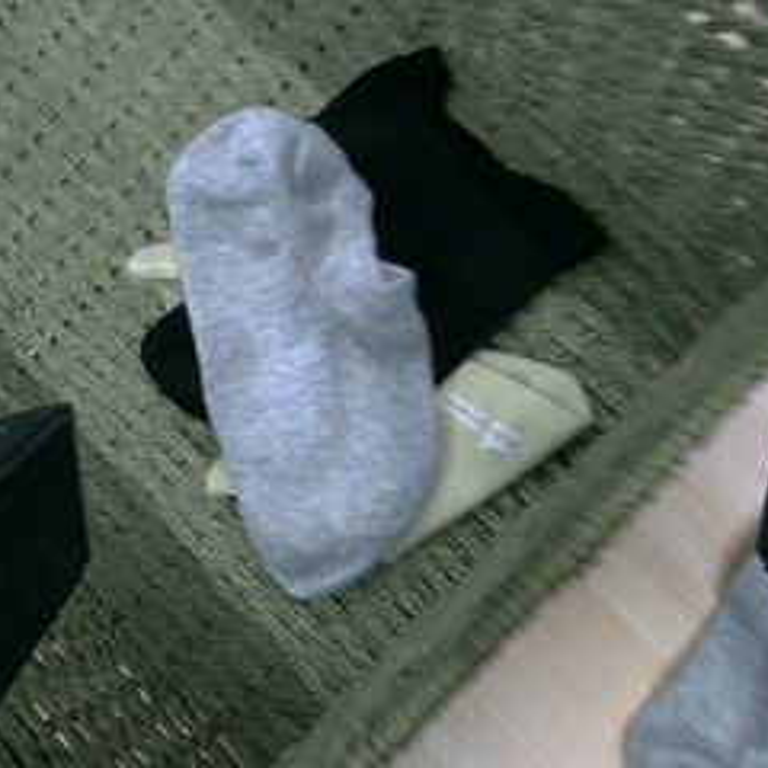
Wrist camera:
Input: Find the true width of the light grey sock at (305, 312). Give it in m. Just the number.
Output: 0.070
Input: Please tell me how long the light grey sock at (305, 312) is. Give it in m. Just the number.
Output: 0.146
Input: What's the 3D distance the light grey sock at (305, 312) to the black sock at (488, 232) in m? Just the number.
Output: 0.077
